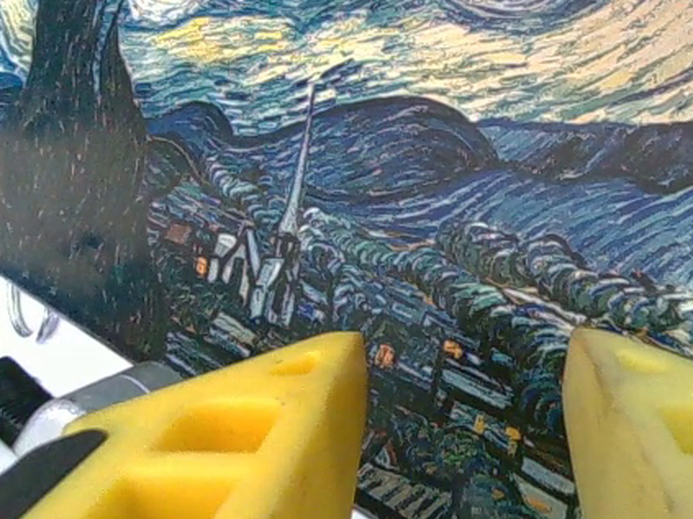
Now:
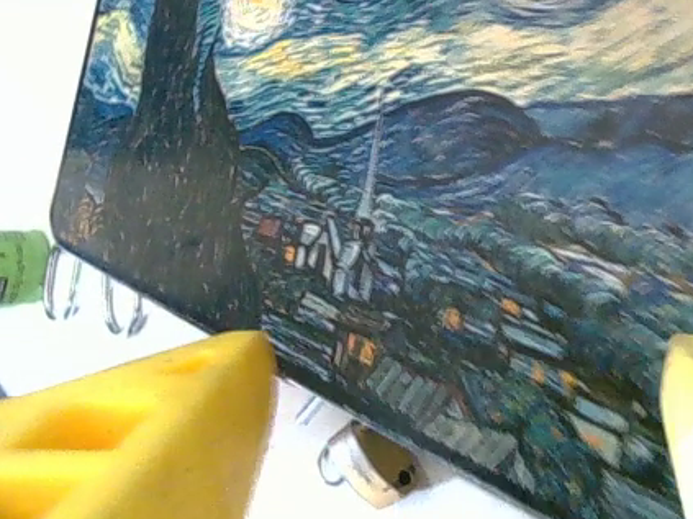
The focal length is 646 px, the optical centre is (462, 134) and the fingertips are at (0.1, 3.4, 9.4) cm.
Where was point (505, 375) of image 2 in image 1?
[443, 425]
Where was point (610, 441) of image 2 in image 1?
[556, 508]
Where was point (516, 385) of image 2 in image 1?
[456, 437]
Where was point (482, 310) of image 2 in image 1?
[420, 350]
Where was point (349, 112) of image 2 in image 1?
[275, 109]
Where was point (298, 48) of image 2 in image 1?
[217, 28]
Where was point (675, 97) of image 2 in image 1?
[652, 128]
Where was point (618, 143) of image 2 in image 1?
[584, 175]
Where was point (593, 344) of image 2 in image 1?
[544, 400]
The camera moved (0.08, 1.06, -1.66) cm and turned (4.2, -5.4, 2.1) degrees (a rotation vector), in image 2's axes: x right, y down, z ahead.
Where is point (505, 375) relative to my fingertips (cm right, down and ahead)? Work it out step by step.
Same point in image 1: (443, 425)
Lens distortion: small
Without the rotation = (443, 425) rotated by (-4.2, 5.4, -2.1) degrees = (516, 484)
Parallax in y = 484 - 375 = 109 px
Pixels from centre = 484 - 134 = 350 px
Depth = (focal length * move down - pixels from centre * move ahead) / parallax = (646 * 1.06 - 350 * (-1.66)) / 109 = (684.76 - (-581)) / 109 = 1265.76 / 109 = 11.6 cm
Right of the camera = (x - centre x) * depth / focal length = (505 - 462) * 11.6 / 646 = 0.8 cm
Down from the camera = (y - centre y) * depth / focal length = (375 - 134) * 11.6 / 646 = 4.3 cm
Offset = (right, down, depth) - fingertips = (0.8, 4.3, 11.6) - (0.1, 3.4, 9.4) = (0.7, 0.9, 2.2) cm
Would closing now pinch that exact spot? no
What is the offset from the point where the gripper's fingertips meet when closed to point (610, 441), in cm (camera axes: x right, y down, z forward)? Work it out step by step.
Same point in image 1: (556, 508)
Lens distortion: small
Without the rotation = (556, 508) rotated by (-4.2, 5.4, -2.1) degrees = (641, 577)
Parallax in y = 577 - 441 = 136 px
Pixels from centre = 577 - 134 = 443 px
Depth = (focal length * move down - pixels from centre * move ahead) / parallax = (646 * 1.06 - 443 * (-1.66)) / 136 = (684.76 - (-735.38)) / 136 = 1420.14 / 136 = 10.4 cm
Right of the camera = (x - centre x) * depth / focal length = (610 - 462) * 10.4 / 646 = 2.4 cm
Down from the camera = (y - centre y) * depth / focal length = (441 - 134) * 10.4 / 646 = 4.9 cm
Offset = (right, down, depth) - fingertips = (2.4, 4.9, 10.4) - (0.1, 3.4, 9.4) = (2.3, 1.5, 1.0) cm
Would closing now pinch that exact spot? no
